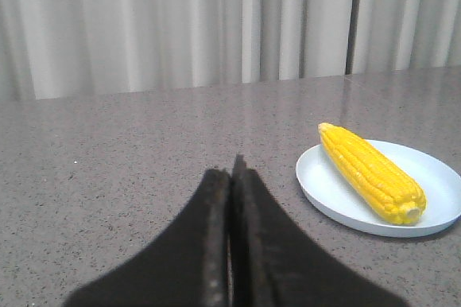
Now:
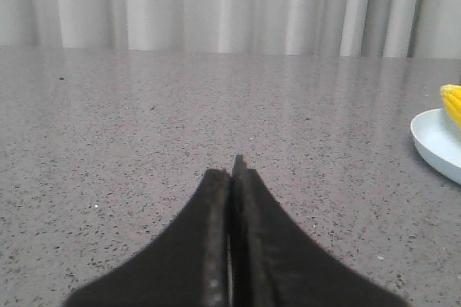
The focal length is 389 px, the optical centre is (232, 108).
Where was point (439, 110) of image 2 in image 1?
[319, 146]
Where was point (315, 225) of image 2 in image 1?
hidden
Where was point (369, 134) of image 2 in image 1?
[267, 176]
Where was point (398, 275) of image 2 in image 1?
out of view
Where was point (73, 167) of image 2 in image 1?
[4, 262]
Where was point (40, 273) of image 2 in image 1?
out of view
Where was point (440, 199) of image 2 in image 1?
[318, 236]
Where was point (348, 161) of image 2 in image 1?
hidden
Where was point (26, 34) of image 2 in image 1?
out of view
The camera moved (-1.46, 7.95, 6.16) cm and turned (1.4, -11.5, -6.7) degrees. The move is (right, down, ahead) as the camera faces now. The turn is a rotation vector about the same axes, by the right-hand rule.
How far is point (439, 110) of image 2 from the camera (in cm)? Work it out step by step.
Same point in image 1: (319, 146)
Lens distortion: small
With the camera's turn undone = (319, 146) rotated by (-1.4, 11.5, 6.7) degrees = (400, 174)
Shift in y = 174 − 110 = 64 px
Pixels from centre = 174 − 108 = 66 px
Depth = (focal length × move down − pixels from centre × move ahead) ÷ shift = (389 × 7.95 − 66 × 6.16) ÷ 64 = (3092.55 − 406.56) ÷ 64 = 2685.99 ÷ 64 = 42.0 cm
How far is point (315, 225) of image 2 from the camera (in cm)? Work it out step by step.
Same point in image 1: hidden, so can't triangulate
Estimated depth ≈ 26.4 cm
